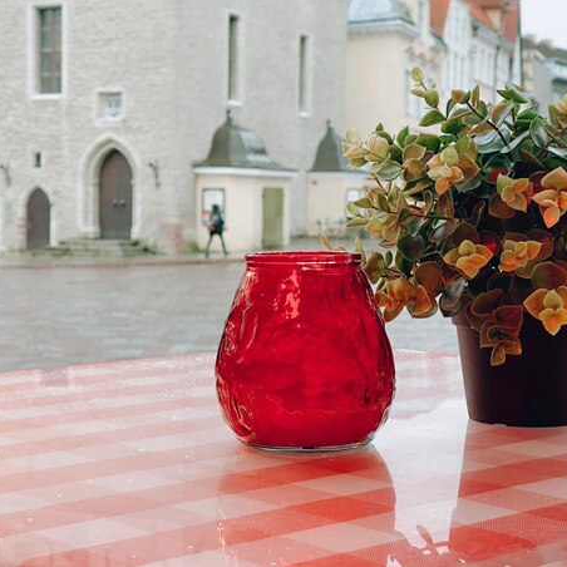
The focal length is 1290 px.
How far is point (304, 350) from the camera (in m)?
1.295
